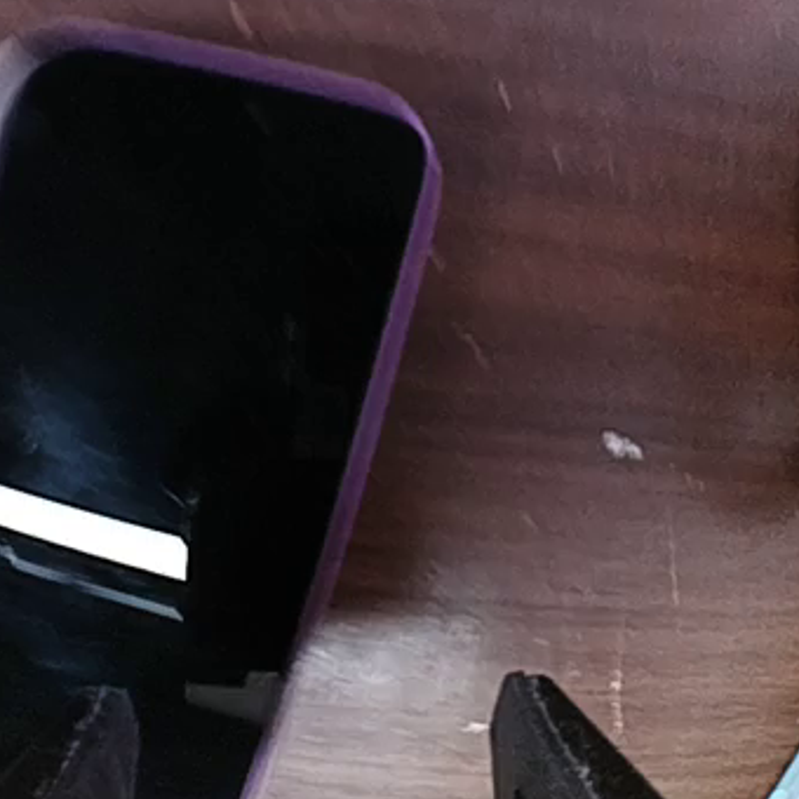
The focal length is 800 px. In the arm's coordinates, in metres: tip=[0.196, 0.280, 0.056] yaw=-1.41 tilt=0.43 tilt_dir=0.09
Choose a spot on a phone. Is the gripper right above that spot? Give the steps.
Phone: at (184, 226)
Spot straight below the gripper: (302, 608)
Error right in the image ≈ -0.018 m
Error up in the image ≈ 0.068 m
Image right, in the arm's axes = (cos(yaw), sin(yaw)) = (cos(-1.41), sin(-1.41)) = (0.160, -0.987)
Image up, in the arm's axes = (-sin(yaw), cos(yaw)) = (0.987, 0.160)
Move = error right × image right + error up × image up = -0.018 × (0.160, -0.987) + 0.068 × (0.987, 0.160) = (0.064, 0.029) m
Goal = tip + move = (0.196, 0.280) + (0.064, 0.029) = (0.260, 0.309) m
Length of the move = √(0.064² + 0.029²) = 0.070 m
Lined up (within 0.02 m)? 0.070 ≥ 0.02, so no
